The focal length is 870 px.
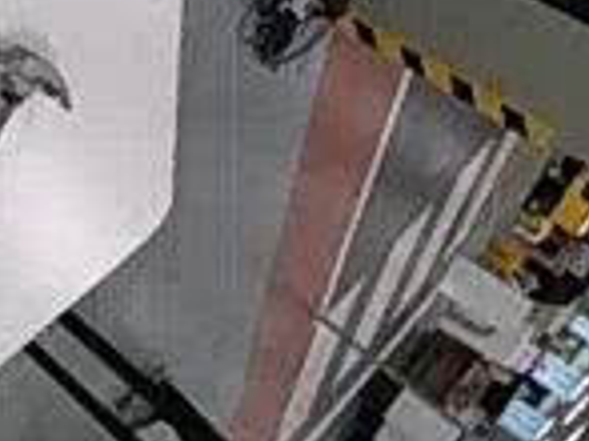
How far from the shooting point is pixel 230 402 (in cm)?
537.5

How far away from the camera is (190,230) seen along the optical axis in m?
3.19

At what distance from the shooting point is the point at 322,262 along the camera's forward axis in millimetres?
5110

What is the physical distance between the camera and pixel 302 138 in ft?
11.80

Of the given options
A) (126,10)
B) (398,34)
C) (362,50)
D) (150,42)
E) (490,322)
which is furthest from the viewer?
(490,322)

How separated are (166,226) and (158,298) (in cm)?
43.7

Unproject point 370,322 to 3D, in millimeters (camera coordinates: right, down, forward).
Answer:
(572, 810, 7412)

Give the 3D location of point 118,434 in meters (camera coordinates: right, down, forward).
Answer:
(-0.414, 0.496, 2.037)

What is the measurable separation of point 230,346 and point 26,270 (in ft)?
12.91

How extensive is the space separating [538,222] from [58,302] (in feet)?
32.56

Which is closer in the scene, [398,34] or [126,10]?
[126,10]

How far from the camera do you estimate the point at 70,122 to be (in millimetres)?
649

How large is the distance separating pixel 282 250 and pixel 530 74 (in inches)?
74.50

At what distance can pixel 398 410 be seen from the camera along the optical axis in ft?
33.47

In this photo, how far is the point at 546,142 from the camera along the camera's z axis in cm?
279.9

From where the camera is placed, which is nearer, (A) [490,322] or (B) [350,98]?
(B) [350,98]

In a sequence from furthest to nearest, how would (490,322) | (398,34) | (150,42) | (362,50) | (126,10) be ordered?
(490,322) → (362,50) → (398,34) → (150,42) → (126,10)

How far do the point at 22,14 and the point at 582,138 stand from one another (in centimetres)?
241.7

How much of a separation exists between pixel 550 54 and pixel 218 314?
2.06 m

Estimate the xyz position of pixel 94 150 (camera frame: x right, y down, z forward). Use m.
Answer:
(-0.166, -0.058, 0.704)

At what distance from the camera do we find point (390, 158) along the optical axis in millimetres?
4958

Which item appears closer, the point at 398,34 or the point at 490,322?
the point at 398,34

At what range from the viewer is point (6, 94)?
542mm
